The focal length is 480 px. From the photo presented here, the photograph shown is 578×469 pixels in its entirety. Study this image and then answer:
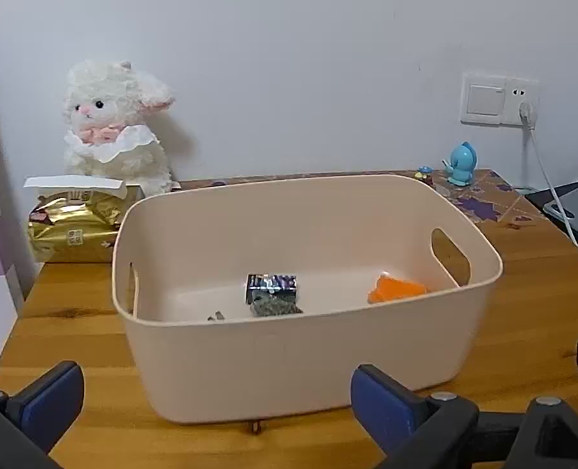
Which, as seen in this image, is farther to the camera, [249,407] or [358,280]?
[358,280]

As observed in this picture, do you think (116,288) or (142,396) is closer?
(116,288)

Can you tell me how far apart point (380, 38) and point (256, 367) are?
590mm

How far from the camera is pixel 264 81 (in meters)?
0.715

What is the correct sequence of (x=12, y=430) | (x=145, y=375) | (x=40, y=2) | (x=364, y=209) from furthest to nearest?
(x=40, y=2) > (x=364, y=209) > (x=145, y=375) > (x=12, y=430)

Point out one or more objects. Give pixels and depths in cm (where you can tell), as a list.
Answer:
- dark printed packet (271,287): 47.5 cm
- white plush lamb (116,135): 59.9 cm
- gold packet (74,222): 54.0 cm
- beige plastic bin (302,369): 31.9 cm
- cable (537,150)
- blue figurine (464,164): 74.9 cm

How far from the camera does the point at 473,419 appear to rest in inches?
3.56

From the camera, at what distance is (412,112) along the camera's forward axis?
0.779 metres

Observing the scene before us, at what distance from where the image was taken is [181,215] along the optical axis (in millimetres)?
457

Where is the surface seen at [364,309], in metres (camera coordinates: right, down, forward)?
(0.048, 0.047, 0.298)

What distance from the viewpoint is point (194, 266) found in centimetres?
48.5

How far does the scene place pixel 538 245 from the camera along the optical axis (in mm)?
607

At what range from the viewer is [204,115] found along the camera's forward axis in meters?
0.726

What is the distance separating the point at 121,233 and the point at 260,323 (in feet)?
0.537

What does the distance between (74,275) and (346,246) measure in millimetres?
319

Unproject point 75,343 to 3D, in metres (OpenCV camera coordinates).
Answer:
(-0.208, 0.108, 0.428)

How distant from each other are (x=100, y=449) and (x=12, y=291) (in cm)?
48.2

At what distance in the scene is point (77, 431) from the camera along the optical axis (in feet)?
1.106
